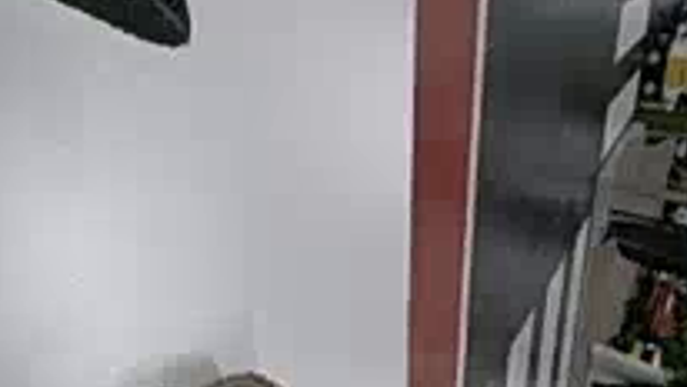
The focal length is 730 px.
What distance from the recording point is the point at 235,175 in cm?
39.1

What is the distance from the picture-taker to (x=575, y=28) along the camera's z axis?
183.31 inches

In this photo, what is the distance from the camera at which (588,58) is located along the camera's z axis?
5.18 meters

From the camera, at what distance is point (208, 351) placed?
399 mm

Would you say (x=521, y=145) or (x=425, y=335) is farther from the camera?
(x=521, y=145)

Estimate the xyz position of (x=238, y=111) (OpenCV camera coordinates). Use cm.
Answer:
(-5.1, -4.1, 38.3)

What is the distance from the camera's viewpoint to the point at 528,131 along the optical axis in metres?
4.05

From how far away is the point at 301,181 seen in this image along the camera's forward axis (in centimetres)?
44.8

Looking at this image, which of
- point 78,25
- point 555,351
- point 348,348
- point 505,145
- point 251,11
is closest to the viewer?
point 78,25

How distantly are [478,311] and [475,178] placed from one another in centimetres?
84.8

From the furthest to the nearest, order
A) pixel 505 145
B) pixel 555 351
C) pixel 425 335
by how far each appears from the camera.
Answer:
pixel 555 351 > pixel 505 145 > pixel 425 335

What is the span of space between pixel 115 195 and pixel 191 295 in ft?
0.26

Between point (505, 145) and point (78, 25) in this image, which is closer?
point (78, 25)

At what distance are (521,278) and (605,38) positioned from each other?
2.27 meters

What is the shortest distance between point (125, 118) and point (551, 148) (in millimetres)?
4545

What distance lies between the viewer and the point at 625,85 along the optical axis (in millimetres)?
6941

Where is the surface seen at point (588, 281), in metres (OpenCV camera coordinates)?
(2.380, 0.859, 6.724)

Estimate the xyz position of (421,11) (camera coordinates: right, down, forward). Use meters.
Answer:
(0.283, -0.641, 2.558)

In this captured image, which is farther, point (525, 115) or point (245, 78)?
point (525, 115)

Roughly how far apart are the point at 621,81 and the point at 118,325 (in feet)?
23.25

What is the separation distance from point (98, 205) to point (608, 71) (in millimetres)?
6284

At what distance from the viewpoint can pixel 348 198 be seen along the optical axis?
50.5 cm

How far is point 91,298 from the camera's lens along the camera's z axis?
0.32 m
